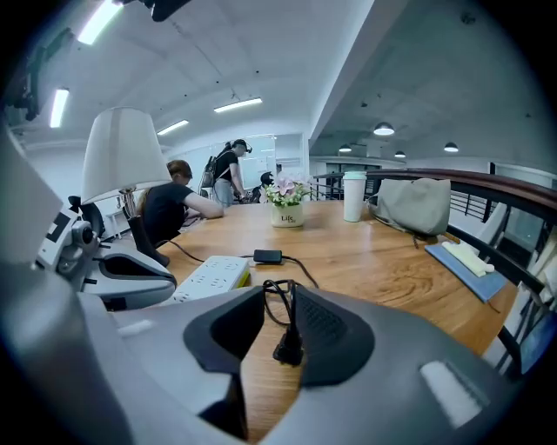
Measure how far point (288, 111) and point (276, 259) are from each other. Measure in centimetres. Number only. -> 456.7
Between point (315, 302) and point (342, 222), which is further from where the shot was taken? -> point (342, 222)
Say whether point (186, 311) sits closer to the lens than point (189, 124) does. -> Yes.
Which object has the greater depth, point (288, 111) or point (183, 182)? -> point (288, 111)
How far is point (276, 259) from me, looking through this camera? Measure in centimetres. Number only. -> 25.8
